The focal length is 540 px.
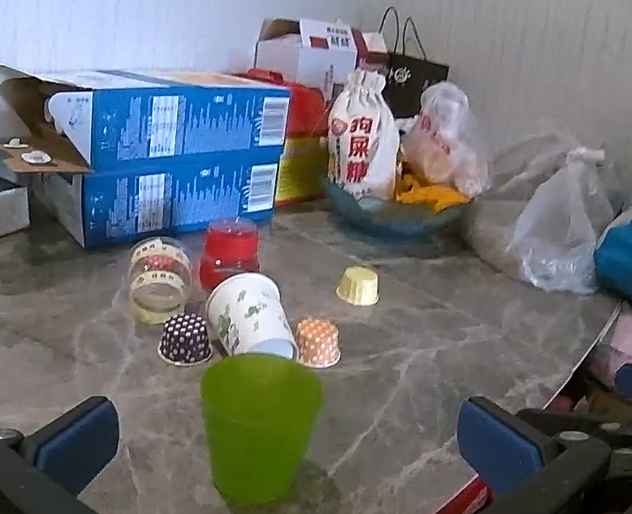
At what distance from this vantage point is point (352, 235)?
0.806 meters

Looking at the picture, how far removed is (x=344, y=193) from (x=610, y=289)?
0.439 m

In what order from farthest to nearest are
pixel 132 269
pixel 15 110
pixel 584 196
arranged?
pixel 584 196 → pixel 15 110 → pixel 132 269

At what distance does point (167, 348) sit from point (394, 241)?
0.440 metres

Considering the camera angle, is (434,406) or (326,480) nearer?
(326,480)

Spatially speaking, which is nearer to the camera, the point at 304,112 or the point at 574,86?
the point at 304,112

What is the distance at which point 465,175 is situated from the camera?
77.6 cm

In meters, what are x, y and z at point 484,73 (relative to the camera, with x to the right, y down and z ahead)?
(0.371, -0.401, 1.096)

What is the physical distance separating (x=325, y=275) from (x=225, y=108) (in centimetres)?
25.8

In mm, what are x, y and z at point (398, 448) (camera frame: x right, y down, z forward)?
(65, 146, 394)

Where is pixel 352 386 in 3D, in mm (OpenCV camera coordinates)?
(32, 112, 462)

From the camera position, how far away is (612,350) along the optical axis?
2.208 feet

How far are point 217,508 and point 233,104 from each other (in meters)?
0.533

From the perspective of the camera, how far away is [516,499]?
7.1cm

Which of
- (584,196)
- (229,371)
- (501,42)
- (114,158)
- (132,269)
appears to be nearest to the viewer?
(229,371)

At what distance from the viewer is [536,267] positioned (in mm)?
697

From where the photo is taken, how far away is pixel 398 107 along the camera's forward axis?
1106 millimetres

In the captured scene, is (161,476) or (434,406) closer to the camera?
(161,476)

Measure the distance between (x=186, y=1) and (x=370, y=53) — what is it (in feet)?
1.305

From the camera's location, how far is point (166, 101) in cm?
62.6

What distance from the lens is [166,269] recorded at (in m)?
0.498

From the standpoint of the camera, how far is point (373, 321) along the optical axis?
575 mm

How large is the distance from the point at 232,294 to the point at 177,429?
0.130m
